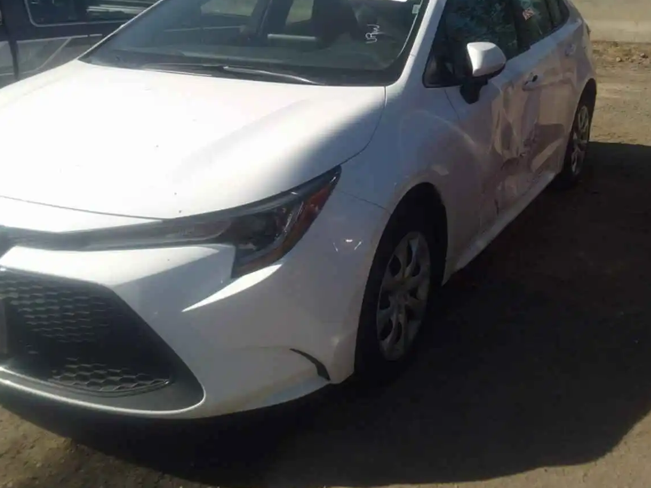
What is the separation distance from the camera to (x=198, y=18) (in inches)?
164

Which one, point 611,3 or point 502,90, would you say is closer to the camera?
point 502,90

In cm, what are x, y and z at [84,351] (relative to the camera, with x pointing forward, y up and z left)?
(263, -33, 75)

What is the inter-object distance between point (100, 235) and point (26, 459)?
931 millimetres

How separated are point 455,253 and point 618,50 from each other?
9108 mm

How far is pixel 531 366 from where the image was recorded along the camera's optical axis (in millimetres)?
3475

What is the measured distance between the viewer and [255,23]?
13.2 feet

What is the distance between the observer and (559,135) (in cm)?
499

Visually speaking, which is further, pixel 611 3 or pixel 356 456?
pixel 611 3

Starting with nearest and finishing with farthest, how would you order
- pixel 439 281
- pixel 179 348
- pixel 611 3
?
pixel 179 348
pixel 439 281
pixel 611 3

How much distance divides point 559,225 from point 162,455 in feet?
9.79

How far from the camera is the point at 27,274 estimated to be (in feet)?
8.39

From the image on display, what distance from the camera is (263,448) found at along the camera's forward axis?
9.73ft

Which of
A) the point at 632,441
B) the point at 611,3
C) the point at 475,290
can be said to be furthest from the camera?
the point at 611,3

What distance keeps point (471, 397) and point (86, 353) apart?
1.47 metres

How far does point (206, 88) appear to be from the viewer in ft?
10.9

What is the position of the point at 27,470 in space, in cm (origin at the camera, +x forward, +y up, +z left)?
(287, -76, 101)

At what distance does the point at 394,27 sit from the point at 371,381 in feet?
4.98

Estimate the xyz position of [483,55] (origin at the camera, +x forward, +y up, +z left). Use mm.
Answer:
(3393, 774, -650)

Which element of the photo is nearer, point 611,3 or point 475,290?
point 475,290

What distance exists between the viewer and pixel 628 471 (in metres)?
2.85

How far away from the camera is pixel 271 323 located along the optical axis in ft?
8.50

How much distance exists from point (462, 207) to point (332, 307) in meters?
1.08
